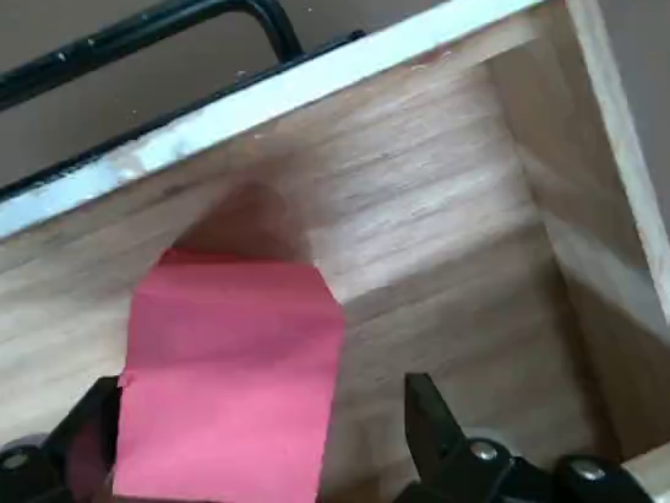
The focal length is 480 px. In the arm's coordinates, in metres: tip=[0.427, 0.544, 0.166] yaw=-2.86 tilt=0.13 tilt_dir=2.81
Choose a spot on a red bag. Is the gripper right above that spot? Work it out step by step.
Red bag: at (216, 345)
Spot straight below the gripper: (269, 377)
Gap right in the image: about -0.015 m
Gap up in the image: about 0.022 m
Image right, in the arm's axes = (cos(yaw), sin(yaw)) = (cos(-2.86), sin(-2.86)) = (-0.961, -0.278)
Image up, in the arm's axes = (-sin(yaw), cos(yaw)) = (0.278, -0.961)
Move = gap right * image right + gap up * image up = -0.015 * (-0.961, -0.278) + 0.022 * (0.278, -0.961) = (0.021, -0.017) m
New position = tip + move = (0.427, 0.544) + (0.021, -0.017) = (0.448, 0.527) m
Length of the move = sqrt(0.021^2 + (-0.017)^2) = 0.027 m
Lined up (within 0.02 m)? 0.027 >= 0.02, so no
